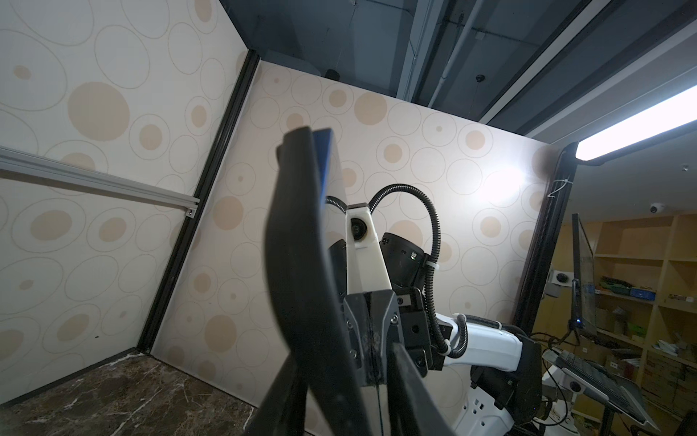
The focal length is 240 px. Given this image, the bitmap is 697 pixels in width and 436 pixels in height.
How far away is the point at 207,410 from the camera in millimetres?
590

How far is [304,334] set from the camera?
0.204 ft

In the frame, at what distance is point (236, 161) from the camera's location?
0.81 meters

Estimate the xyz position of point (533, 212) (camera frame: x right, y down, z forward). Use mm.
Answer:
(548, -17, 711)

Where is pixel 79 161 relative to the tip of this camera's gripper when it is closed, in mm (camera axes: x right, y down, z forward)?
(-514, -154, 377)

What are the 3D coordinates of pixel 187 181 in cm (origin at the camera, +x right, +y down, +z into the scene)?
(-47.8, -10.4, 74.0)

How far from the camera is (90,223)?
20.73 inches

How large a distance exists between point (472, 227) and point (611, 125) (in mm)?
359

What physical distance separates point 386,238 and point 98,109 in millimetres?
600

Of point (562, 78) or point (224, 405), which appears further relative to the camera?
point (562, 78)

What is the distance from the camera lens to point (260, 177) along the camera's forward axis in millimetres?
794

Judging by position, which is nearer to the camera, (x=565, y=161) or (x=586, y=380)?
(x=586, y=380)

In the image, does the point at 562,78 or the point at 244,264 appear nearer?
the point at 244,264

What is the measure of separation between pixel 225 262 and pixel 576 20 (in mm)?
2304

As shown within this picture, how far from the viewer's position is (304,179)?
7.2 cm

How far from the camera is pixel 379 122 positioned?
77.5 cm

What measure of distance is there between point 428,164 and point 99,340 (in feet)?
3.28

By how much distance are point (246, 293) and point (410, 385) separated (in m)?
0.78

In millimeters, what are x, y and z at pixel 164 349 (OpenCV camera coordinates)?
(-565, 385, 764)

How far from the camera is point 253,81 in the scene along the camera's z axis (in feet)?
2.73

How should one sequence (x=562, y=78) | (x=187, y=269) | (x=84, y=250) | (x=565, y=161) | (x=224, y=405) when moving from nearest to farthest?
(x=84, y=250) → (x=224, y=405) → (x=565, y=161) → (x=187, y=269) → (x=562, y=78)

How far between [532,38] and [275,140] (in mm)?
3005

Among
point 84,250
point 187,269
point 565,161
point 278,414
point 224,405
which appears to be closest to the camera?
point 278,414

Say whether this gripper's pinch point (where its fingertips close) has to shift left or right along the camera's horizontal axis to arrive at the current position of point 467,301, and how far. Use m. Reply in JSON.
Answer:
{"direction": "right", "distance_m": 0.352}

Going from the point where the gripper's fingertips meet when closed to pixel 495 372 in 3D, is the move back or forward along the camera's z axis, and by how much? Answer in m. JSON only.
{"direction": "forward", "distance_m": 0.328}

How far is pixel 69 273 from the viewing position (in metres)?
0.52

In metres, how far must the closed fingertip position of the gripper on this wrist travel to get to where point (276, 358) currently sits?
0.75
